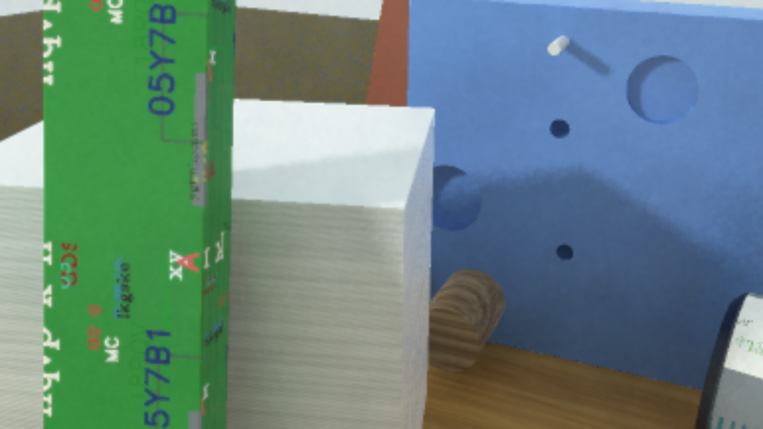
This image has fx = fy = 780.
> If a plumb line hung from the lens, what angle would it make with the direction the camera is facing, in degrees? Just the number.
67
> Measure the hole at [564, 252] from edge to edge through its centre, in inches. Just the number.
0.3
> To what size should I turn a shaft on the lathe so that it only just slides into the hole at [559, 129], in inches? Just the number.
0.3
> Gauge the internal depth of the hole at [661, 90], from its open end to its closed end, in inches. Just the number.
0.2
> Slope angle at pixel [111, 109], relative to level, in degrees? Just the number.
75
